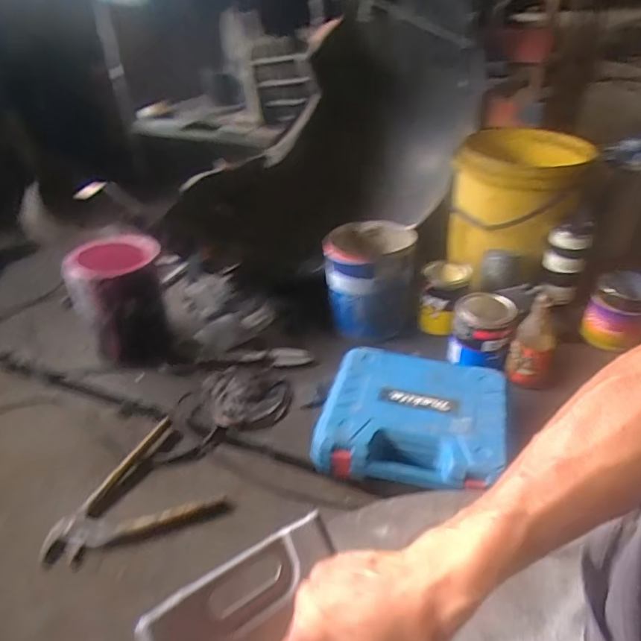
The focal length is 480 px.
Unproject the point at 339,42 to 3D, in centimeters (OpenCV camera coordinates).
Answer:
(4.3, -62.9, 109.0)

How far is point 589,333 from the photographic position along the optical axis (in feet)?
3.113

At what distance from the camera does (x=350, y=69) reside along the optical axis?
1151 millimetres

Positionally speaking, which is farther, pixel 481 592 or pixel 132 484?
pixel 132 484

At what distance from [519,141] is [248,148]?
0.743m

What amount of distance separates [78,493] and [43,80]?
3.881ft

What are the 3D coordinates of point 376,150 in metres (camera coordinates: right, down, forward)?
(0.139, -0.422, 1.191)

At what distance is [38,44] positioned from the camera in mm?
1296

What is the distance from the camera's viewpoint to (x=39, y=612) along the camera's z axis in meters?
0.586

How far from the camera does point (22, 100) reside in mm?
1352

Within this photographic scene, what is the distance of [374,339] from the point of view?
1009mm

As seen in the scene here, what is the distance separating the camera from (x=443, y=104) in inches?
47.70

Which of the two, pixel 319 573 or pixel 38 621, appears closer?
pixel 319 573

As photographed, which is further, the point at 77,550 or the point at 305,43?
the point at 305,43

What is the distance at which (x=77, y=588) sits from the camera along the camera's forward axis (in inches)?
23.80

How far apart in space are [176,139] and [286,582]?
1.350 m

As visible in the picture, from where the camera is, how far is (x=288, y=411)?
2.775 feet

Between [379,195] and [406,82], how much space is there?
286 mm

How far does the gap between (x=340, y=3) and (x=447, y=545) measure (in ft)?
3.916

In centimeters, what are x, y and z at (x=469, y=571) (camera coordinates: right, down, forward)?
(8.5, 14.2, 27.3)

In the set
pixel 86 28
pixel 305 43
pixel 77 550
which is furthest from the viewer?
pixel 86 28

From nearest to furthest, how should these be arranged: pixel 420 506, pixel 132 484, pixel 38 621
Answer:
pixel 420 506, pixel 38 621, pixel 132 484

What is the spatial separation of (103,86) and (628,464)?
1.625m
